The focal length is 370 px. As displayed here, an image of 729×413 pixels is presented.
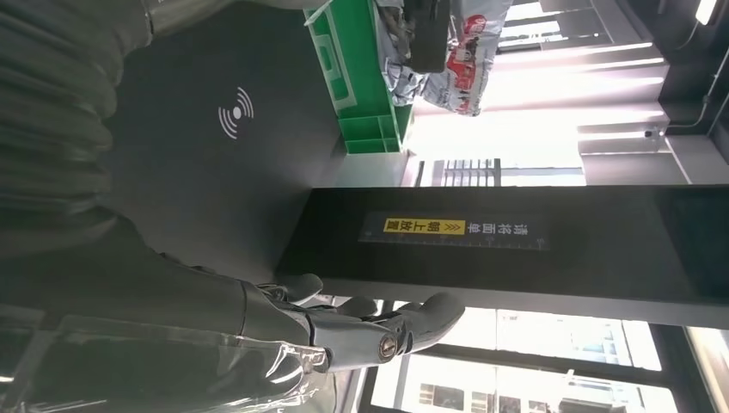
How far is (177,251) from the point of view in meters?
0.309

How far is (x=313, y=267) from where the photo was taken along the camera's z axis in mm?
438
